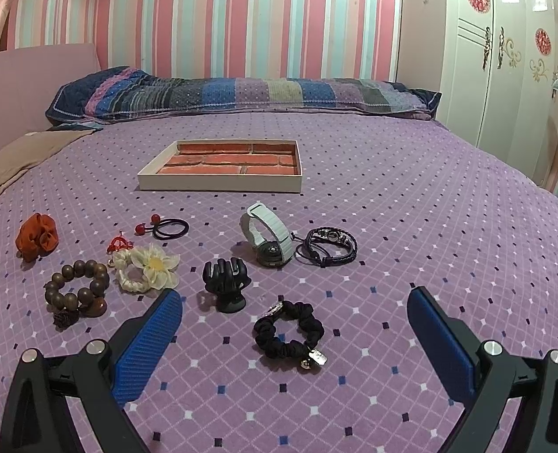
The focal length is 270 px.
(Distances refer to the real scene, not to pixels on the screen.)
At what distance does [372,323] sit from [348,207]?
10.07 inches

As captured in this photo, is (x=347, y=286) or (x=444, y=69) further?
(x=444, y=69)

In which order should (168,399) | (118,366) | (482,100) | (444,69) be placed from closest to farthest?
(118,366) → (168,399) → (444,69) → (482,100)

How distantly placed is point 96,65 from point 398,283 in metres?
2.290

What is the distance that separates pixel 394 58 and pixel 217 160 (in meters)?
1.808

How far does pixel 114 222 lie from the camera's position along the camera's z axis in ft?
1.334

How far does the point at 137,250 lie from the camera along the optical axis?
0.300 meters

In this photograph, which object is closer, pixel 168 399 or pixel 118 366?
pixel 118 366

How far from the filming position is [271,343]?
23.0 cm

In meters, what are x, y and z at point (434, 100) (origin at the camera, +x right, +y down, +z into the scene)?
(0.899, -0.725, 1.275)

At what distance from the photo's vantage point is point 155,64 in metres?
1.581

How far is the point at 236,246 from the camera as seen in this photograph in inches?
14.60

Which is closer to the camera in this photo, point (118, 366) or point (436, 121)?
point (118, 366)

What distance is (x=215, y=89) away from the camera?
3.940 ft

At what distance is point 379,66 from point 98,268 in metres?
2.120

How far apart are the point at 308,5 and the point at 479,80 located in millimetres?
1252

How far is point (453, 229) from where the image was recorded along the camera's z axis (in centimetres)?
41.0

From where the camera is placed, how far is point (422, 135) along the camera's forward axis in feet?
3.243

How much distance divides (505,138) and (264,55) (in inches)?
72.44

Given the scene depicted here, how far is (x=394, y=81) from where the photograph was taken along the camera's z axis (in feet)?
5.760

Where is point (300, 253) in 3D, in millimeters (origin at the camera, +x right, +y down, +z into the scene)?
(29, 36, 361)

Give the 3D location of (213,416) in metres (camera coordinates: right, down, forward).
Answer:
(-0.057, 0.162, 0.187)

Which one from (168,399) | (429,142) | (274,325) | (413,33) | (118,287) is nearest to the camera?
(168,399)
